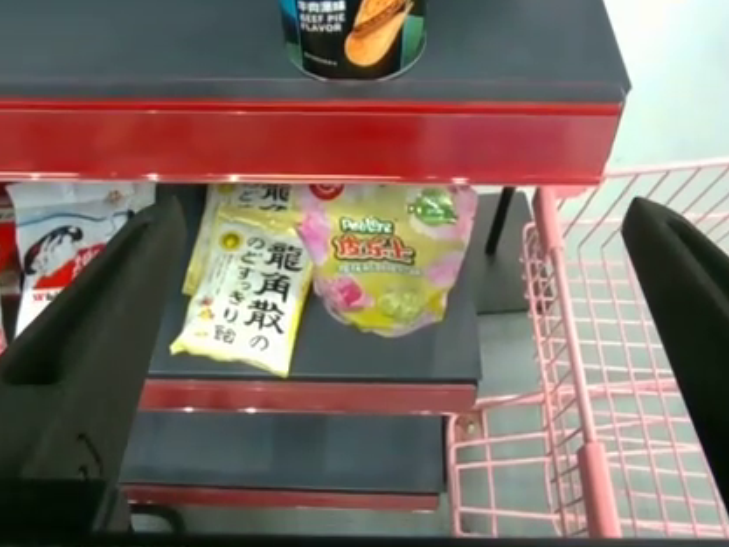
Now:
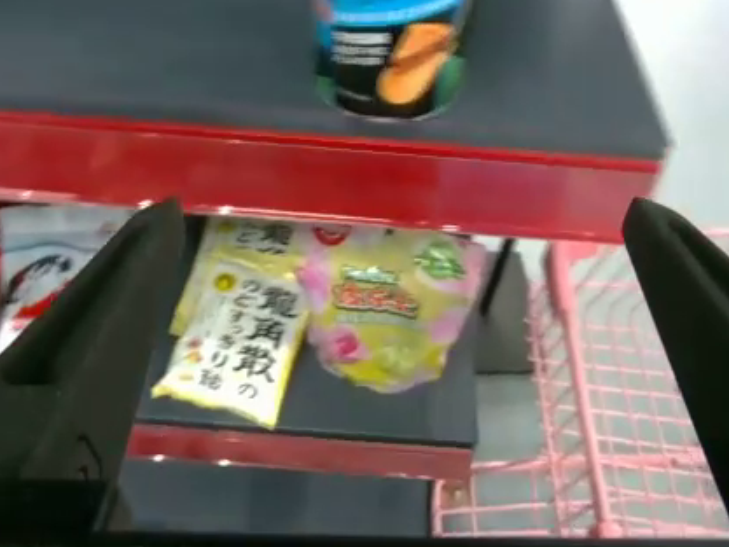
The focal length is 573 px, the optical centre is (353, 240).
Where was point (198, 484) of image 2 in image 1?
[225, 429]
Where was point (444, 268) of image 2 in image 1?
[437, 214]
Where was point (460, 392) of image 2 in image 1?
[463, 332]
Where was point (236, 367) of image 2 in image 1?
[248, 321]
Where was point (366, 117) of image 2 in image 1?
[335, 81]
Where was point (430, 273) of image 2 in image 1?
[424, 220]
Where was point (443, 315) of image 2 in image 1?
[439, 260]
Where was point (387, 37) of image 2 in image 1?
[346, 4]
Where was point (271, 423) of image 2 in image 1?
[284, 371]
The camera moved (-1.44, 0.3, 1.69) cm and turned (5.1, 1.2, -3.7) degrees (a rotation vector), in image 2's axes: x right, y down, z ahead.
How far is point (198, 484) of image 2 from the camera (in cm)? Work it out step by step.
Match in image 1: (225, 429)
Lens distortion: small
With the camera's turn undone = (225, 429) rotated by (-5.1, -1.2, 3.7) degrees = (194, 479)
Parallax in y = 479 − 484 = -5 px, too small to triangulate
Depth by eye ≈ 93.1 cm
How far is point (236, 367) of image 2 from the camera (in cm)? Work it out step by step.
Match in image 1: (248, 321)
Lens distortion: small
With the camera's turn undone = (248, 321) rotated by (-5.1, -1.2, 3.7) degrees = (227, 367)
Parallax in x = 227 − 236 = -9 px, too small to triangulate
Depth by eye ≈ 59.5 cm
